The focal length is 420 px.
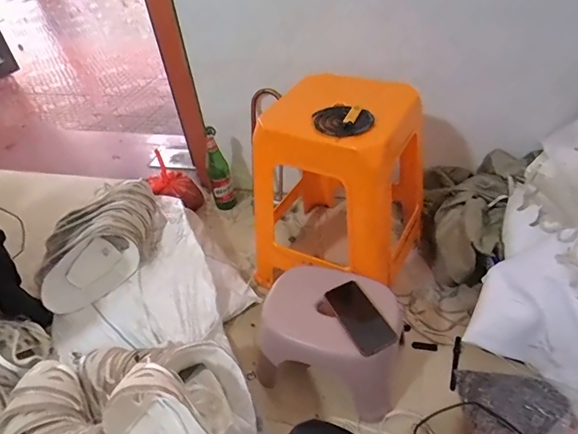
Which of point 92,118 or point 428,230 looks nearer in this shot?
point 428,230

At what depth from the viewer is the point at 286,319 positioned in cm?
84.0

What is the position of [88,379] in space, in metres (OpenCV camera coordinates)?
(-0.399, 0.322, 0.835)

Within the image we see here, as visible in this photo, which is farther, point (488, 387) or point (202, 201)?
point (202, 201)

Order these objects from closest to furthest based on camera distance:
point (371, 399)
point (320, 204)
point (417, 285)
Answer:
1. point (371, 399)
2. point (417, 285)
3. point (320, 204)

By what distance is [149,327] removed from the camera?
1.010m

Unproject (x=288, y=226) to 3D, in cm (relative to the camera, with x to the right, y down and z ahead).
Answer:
(-0.1, 3.2, 139.3)

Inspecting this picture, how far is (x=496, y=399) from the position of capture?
83.4 cm

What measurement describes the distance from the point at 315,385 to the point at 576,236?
0.681m

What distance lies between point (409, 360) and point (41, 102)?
2.519m

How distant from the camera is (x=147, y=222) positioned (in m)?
1.185

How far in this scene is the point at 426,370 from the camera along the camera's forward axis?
953 millimetres

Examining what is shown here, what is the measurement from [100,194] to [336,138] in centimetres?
75.1

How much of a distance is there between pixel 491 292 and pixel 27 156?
6.582 feet

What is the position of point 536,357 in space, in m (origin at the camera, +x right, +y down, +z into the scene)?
(0.540, 0.305, 0.906)

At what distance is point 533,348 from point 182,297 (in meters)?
0.814

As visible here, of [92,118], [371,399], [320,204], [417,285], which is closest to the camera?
[371,399]

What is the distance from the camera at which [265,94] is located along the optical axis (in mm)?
1247

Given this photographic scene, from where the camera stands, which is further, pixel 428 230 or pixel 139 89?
pixel 139 89

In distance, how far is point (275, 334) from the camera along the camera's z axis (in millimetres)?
841

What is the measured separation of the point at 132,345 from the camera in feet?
3.293

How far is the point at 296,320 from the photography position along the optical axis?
83.7 centimetres

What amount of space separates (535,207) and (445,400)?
532mm
